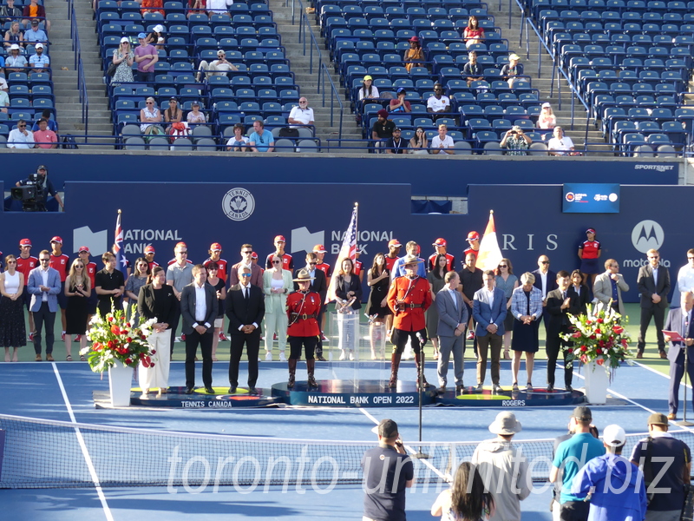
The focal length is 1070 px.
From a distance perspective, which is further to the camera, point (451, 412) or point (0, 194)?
point (0, 194)

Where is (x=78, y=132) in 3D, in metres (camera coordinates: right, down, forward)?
(-6.52, -3.11, 26.05)

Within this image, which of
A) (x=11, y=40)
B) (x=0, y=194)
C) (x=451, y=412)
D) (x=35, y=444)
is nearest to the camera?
(x=35, y=444)

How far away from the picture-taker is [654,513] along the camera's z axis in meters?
8.91

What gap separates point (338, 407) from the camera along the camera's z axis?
15.8m

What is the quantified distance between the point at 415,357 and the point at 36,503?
813 centimetres

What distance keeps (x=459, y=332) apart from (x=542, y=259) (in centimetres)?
226

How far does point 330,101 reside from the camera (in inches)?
1136

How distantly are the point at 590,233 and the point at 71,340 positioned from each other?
38.6ft

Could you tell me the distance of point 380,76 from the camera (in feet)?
93.6

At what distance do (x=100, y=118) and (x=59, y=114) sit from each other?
1.07m

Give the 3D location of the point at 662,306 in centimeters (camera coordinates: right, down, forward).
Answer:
(584, 86, 1986)

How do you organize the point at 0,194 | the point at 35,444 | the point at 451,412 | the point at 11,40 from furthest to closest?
the point at 11,40, the point at 0,194, the point at 451,412, the point at 35,444

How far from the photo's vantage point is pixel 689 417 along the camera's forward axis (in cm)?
1525

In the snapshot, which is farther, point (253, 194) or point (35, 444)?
point (253, 194)

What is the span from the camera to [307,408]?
51.3 ft

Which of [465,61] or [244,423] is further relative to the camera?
[465,61]

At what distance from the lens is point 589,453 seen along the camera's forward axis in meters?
8.81

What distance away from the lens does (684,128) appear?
2798 cm

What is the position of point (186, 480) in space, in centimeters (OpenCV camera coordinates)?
(-176, 240, 1170)

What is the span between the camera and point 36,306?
60.4 feet

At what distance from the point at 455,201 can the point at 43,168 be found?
9.30 metres

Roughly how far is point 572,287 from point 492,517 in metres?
8.59
